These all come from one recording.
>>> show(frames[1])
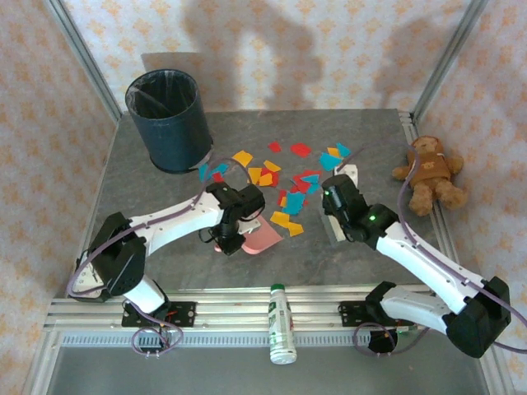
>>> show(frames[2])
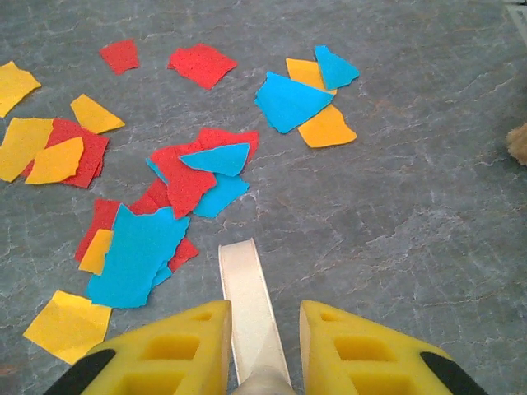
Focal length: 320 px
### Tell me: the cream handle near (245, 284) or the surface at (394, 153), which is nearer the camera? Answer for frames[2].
The cream handle near (245, 284)

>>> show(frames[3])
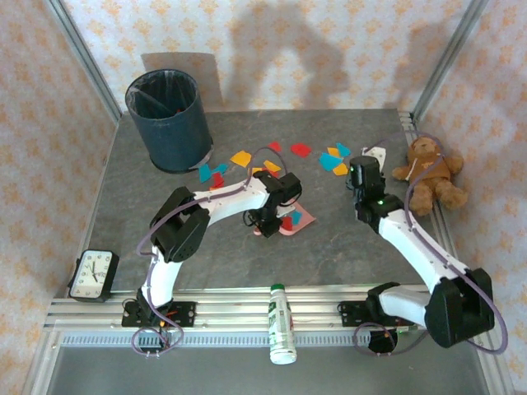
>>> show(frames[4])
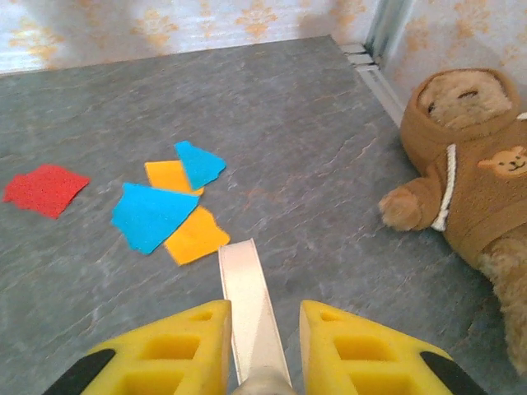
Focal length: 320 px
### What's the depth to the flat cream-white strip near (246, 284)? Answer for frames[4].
About 16.5 cm

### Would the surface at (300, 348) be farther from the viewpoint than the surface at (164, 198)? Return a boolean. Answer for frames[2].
False

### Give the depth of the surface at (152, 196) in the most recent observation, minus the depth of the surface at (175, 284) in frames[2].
5.4 cm

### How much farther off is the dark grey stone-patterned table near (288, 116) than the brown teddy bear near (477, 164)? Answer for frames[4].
About 12.3 cm

